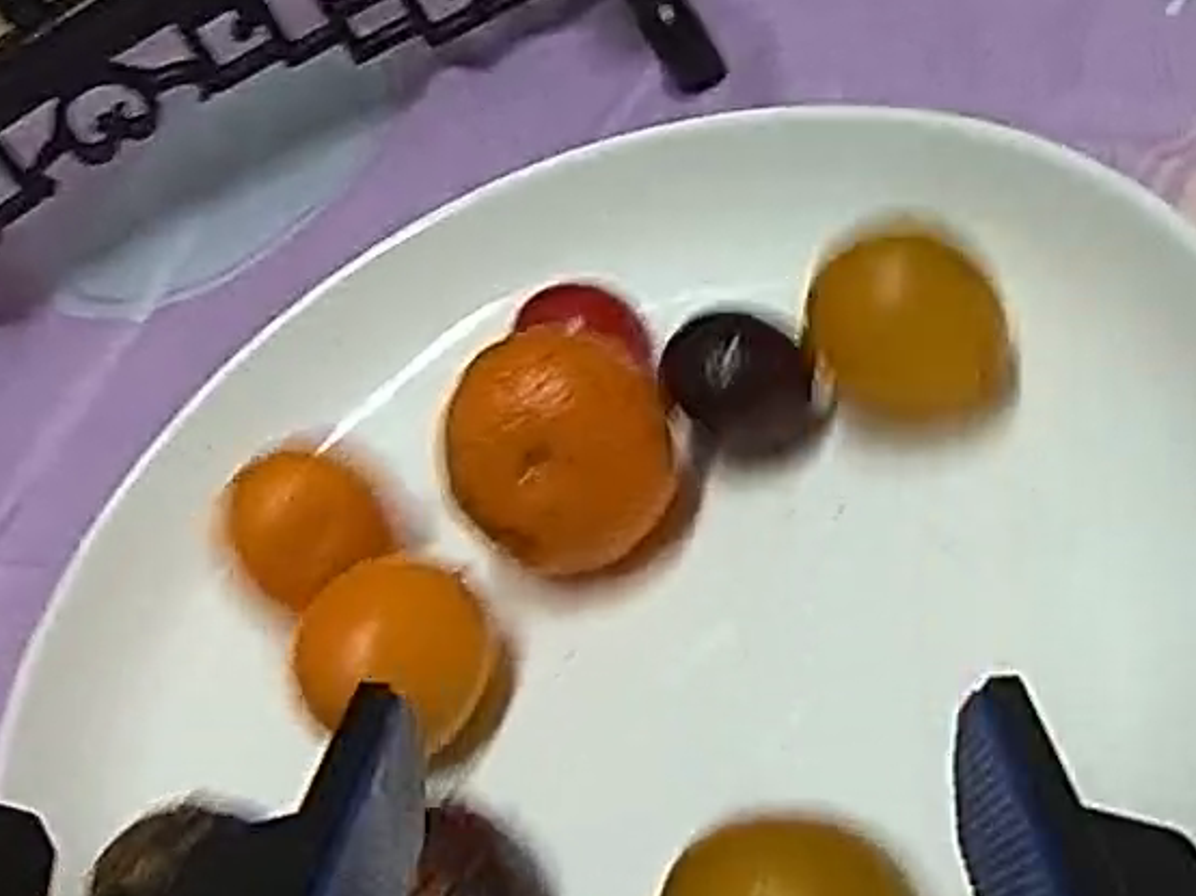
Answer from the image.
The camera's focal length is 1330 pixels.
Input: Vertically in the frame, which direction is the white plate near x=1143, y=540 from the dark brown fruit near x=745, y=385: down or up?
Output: down
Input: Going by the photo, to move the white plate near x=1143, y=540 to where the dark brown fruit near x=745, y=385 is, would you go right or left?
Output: left
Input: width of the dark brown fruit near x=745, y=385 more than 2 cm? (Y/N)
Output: Y
